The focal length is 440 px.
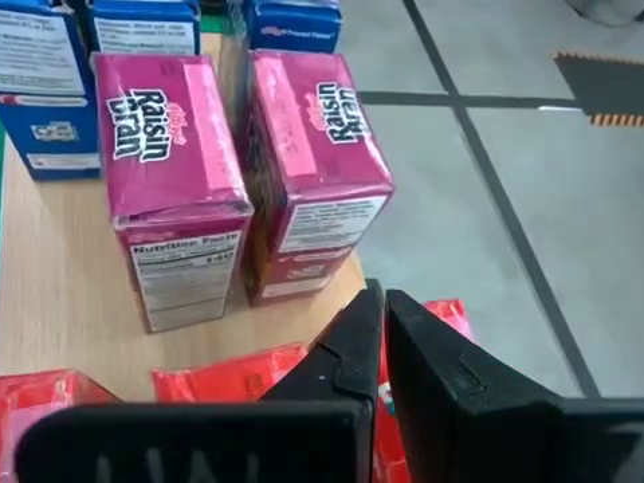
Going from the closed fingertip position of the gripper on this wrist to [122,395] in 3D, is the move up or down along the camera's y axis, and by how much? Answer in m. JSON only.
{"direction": "down", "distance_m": 0.058}

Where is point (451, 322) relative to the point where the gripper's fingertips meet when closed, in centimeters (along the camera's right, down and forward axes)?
(2.6, 0.9, 3.6)

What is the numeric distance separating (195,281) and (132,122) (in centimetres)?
6.7

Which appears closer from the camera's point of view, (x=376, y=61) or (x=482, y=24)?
(x=376, y=61)

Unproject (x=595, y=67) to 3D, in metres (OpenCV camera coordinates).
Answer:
(1.493, -0.950, 2.272)

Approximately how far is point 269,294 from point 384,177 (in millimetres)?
102

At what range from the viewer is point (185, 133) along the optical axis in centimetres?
14.8

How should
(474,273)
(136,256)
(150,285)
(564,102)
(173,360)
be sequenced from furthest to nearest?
(564,102) → (474,273) → (173,360) → (150,285) → (136,256)

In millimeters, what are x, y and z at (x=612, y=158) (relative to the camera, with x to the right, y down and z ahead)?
(1370, -389, 1959)

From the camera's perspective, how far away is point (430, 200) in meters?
1.594

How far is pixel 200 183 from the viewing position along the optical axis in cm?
14.2

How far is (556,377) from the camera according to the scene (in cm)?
137.2

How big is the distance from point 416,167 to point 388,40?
2.372ft

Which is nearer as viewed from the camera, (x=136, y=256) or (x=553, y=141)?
(x=136, y=256)

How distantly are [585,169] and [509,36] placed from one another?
0.856 meters

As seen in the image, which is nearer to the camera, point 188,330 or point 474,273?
point 188,330

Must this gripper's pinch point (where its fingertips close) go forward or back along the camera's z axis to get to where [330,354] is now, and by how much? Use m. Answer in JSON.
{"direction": "back", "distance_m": 0.037}

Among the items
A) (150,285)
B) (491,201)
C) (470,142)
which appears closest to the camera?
(150,285)

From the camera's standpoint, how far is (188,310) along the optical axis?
0.714 feet

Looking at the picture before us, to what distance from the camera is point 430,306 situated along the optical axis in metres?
0.146

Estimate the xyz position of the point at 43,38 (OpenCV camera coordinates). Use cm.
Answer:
(-10.7, -7.8, 17.2)

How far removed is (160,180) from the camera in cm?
13.9

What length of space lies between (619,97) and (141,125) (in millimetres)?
2719

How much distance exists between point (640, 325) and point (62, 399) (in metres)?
1.921

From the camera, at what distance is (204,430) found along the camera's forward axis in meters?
0.035

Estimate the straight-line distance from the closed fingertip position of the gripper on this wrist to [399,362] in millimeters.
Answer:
23

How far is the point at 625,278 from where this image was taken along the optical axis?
163.1cm
